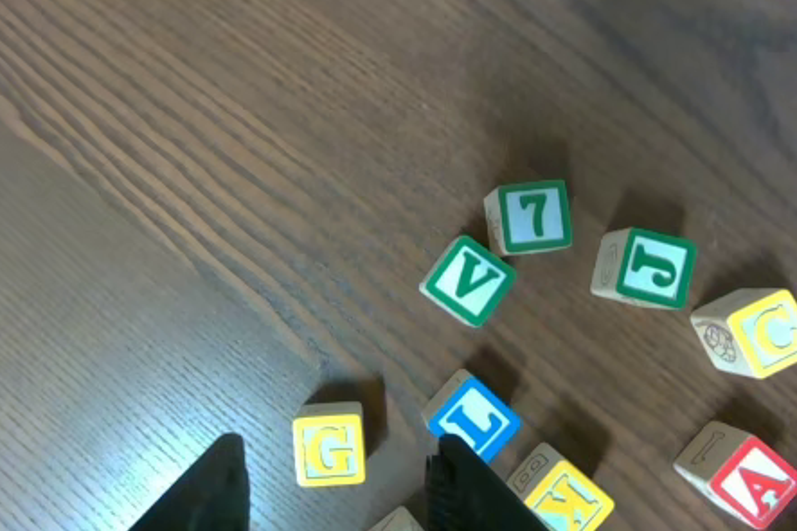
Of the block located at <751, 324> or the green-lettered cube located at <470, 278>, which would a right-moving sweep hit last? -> the block
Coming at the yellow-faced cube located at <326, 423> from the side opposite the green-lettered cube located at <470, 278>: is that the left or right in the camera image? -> left
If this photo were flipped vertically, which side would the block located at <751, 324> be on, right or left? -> right
